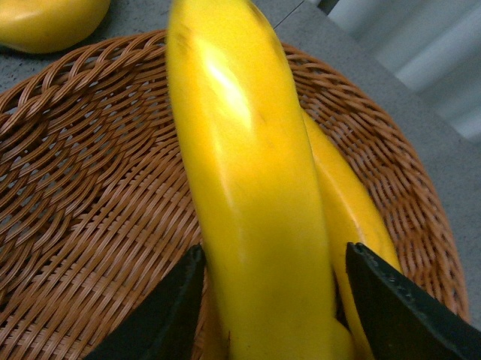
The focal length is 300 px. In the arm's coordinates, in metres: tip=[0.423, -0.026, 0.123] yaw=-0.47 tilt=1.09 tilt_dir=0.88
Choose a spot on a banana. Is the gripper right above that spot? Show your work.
Banana: pixel (240, 188)
Going straight down, the gripper lands at: (264, 250)
Error right in the picture ~ -0.018 m
Error up in the picture ~ 0.010 m
Picture right, in the arm's axes = (cos(yaw), sin(yaw)) = (cos(-0.47), sin(-0.47)) = (0.892, -0.453)
Picture up, in the arm's axes = (-sin(yaw), cos(yaw)) = (0.453, 0.892)
Move = error right * picture right + error up * picture up = -0.018 * (0.892, -0.453) + 0.010 * (0.453, 0.892) = (-0.012, 0.017) m
Target = tip + move = (0.423, -0.026) + (-0.012, 0.017) = (0.411, -0.009) m
Distance to move = sqrt((-0.012)**2 + 0.017**2) = 0.021 m
Lined up (within 0.02 m)? 0.021 >= 0.02, so no
